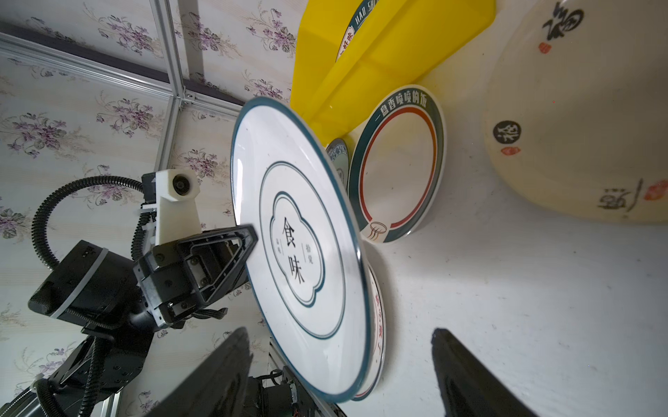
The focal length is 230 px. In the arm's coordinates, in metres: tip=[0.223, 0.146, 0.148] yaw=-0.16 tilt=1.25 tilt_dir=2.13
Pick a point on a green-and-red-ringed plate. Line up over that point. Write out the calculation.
Green-and-red-ringed plate: pixel (397, 162)
Going straight down, the gripper lands at: (360, 338)
Error right in the picture: about -0.100 m (measured in the arm's xy plane; from this camera angle, the point appears right of the landing spot)
Error up in the picture: about 0.157 m
Picture right, in the arm's axes = (cos(yaw), sin(yaw)) = (cos(-0.16), sin(-0.16)) = (0.987, -0.159)
Picture up, in the arm's axes = (-sin(yaw), cos(yaw)) = (0.159, 0.987)
Move = error right * picture right + error up * picture up = -0.100 * (0.987, -0.159) + 0.157 * (0.159, 0.987) = (-0.074, 0.171) m
Target = tip + move = (0.223, 0.146) + (-0.074, 0.171) = (0.149, 0.317) m
Distance to move = sqrt((-0.074)^2 + 0.171^2) = 0.186 m
Lined up before moving (within 0.02 m)? 0.186 >= 0.02, so no
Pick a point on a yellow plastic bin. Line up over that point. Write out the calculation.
Yellow plastic bin: pixel (379, 54)
Going straight down, the gripper lands at: (360, 338)
Error right in the picture: about -0.043 m (measured in the arm's xy plane; from this camera angle, the point appears right of the landing spot)
Error up in the picture: about 0.228 m
Picture right, in the arm's axes = (cos(yaw), sin(yaw)) = (cos(-0.16), sin(-0.16)) = (0.987, -0.159)
Picture up, in the arm's axes = (-sin(yaw), cos(yaw)) = (0.159, 0.987)
Move = error right * picture right + error up * picture up = -0.043 * (0.987, -0.159) + 0.228 * (0.159, 0.987) = (-0.006, 0.232) m
Target = tip + move = (0.223, 0.146) + (-0.006, 0.232) = (0.217, 0.378) m
Distance to move = sqrt((-0.006)^2 + 0.232^2) = 0.232 m
Lined up before moving (within 0.02 m)? 0.232 >= 0.02, so no
